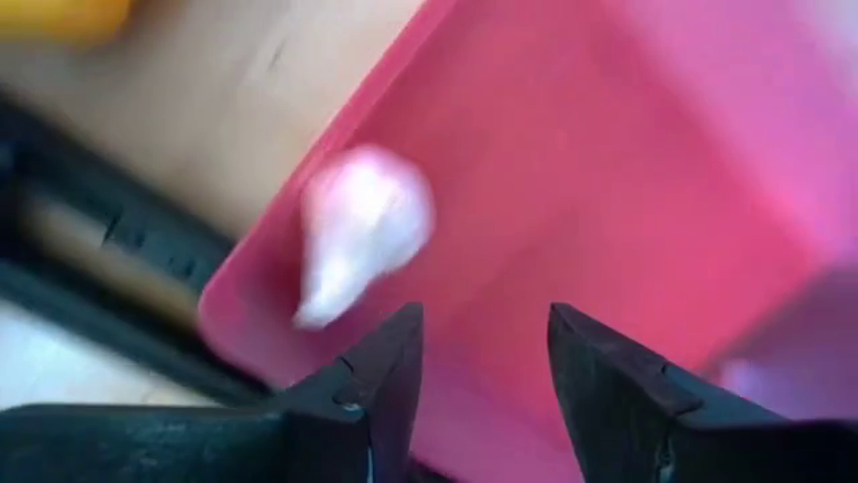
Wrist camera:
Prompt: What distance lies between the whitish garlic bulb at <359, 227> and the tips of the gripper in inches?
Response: The fingertips are 3.0 in from the whitish garlic bulb at <359, 227>.

